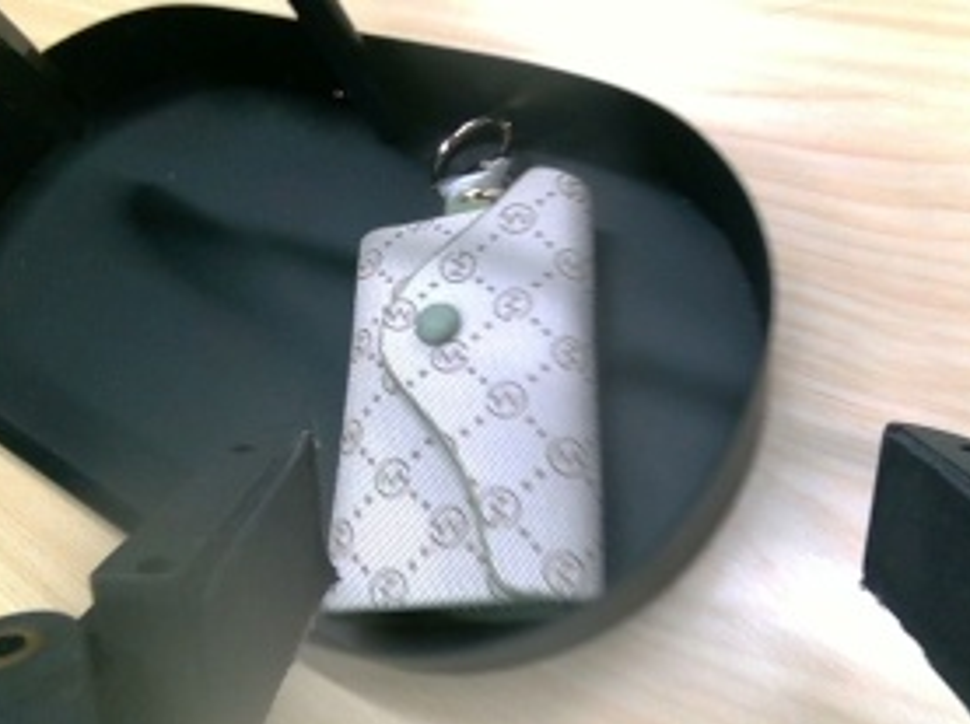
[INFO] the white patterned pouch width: 5.7 cm
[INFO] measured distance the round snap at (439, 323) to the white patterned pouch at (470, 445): 3.0 cm
